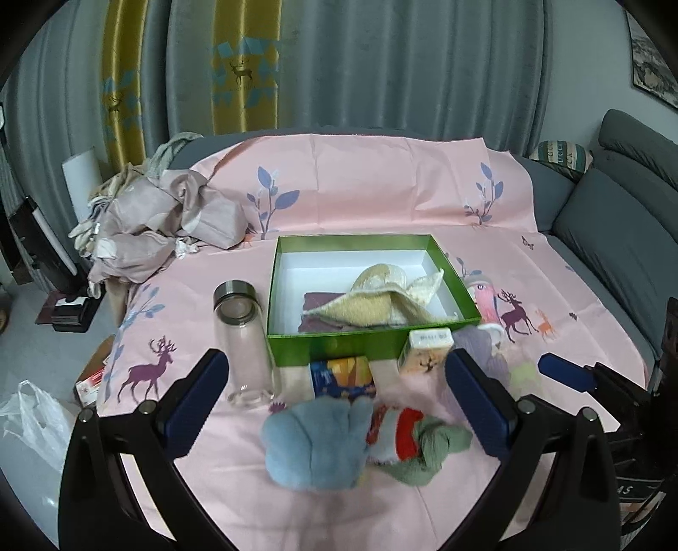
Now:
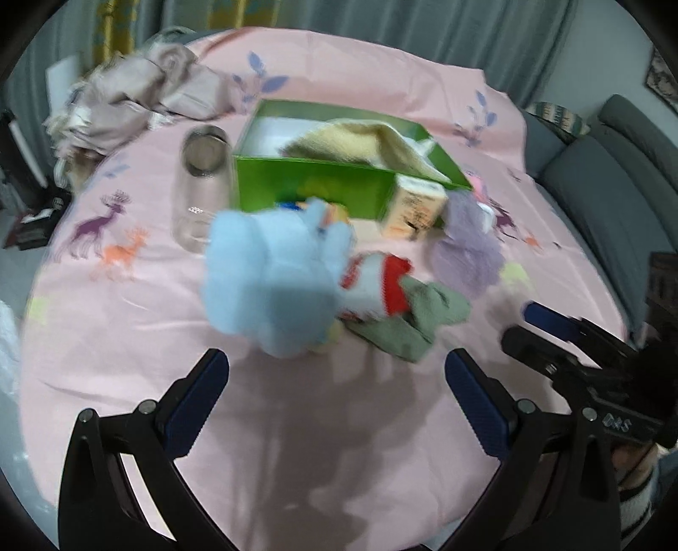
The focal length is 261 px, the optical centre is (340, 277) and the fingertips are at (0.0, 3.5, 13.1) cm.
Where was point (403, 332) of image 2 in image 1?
[413, 472]
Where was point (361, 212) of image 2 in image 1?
[382, 356]
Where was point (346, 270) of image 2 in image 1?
[370, 428]
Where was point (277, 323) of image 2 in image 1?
[321, 484]
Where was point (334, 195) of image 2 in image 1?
[357, 350]
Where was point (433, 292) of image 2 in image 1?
[438, 436]
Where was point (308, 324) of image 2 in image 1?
[342, 482]
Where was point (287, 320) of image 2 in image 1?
[327, 482]
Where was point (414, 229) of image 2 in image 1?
[427, 367]
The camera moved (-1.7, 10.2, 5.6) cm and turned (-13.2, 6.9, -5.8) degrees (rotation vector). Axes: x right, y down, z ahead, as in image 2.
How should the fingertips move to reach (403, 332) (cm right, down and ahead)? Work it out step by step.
Same point in image 1: (413, 472)
Lens distortion: too large to triangulate
Estimated depth ~ 17.9 cm
Right of the camera ~ 4.5 cm
Down from the camera ~ 4.0 cm
From the fingertips = (right, down, depth) - fingertips = (4.5, 4.0, 17.9) - (0.0, 3.5, 13.1) = (4.5, 0.5, 4.8) cm
If I closed now, would that point be between the fingertips? no
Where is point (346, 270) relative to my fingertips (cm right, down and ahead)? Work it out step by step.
Same point in image 1: (370, 428)
Lens distortion: too large to triangulate
Estimated depth ~ 19.8 cm
Right of the camera = (x - centre x) * depth / focal length = (346 - 340) * 19.8 / 261 = 0.5 cm
Down from the camera = (y - centre y) * depth / focal length = (270 - 277) * 19.8 / 261 = -0.5 cm
From the fingertips = (right, down, depth) - fingertips = (0.5, -0.5, 19.8) - (0.0, 3.5, 13.1) = (0.5, -4.0, 6.7) cm
If I closed now, would that point be between the fingertips? no
